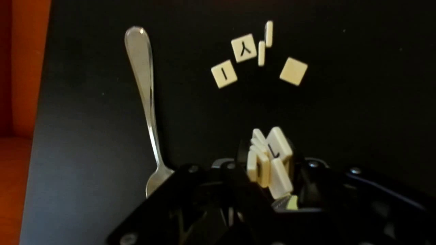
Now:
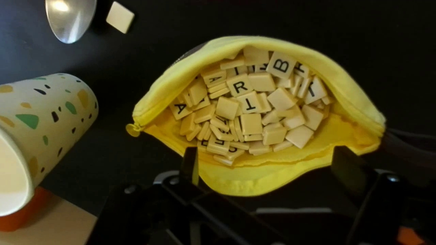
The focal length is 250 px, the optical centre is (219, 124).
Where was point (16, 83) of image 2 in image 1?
out of view
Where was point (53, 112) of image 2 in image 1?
out of view
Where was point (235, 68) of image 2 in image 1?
hidden
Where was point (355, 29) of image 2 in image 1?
[407, 148]
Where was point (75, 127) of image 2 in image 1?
out of view
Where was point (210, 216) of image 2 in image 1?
on the gripper
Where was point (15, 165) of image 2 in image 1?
out of view
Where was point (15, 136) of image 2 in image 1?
out of view
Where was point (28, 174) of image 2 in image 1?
out of view
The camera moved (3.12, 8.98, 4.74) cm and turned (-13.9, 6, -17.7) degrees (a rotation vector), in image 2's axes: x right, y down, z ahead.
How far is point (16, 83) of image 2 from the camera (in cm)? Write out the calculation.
Match in image 1: out of view, so can't triangulate
Estimated depth ≈ 18.9 cm
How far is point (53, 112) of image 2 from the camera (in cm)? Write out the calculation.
Match in image 1: out of view, so can't triangulate
Estimated depth ≈ 18.8 cm
